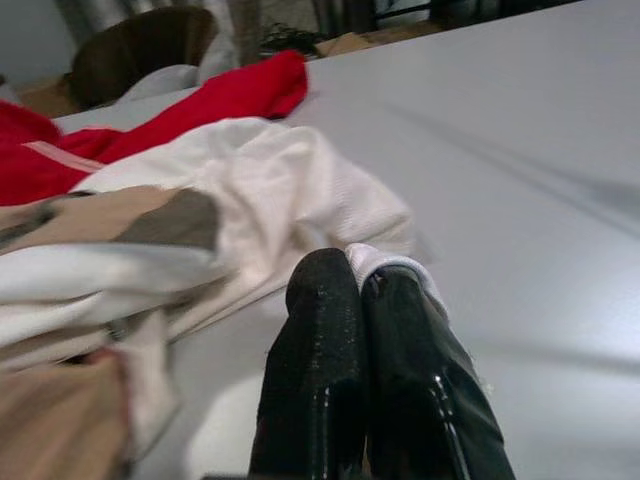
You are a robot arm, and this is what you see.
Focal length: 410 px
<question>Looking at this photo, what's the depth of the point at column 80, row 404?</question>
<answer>Around 14.8 centimetres</answer>
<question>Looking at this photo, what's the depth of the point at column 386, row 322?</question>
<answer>Around 6.8 centimetres</answer>
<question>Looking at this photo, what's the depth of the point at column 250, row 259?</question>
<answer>Around 23.8 centimetres</answer>
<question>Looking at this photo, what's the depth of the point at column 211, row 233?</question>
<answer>Around 19.8 centimetres</answer>
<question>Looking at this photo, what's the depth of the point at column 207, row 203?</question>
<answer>Around 20.7 centimetres</answer>
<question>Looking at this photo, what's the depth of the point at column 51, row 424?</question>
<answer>Around 14.0 centimetres</answer>
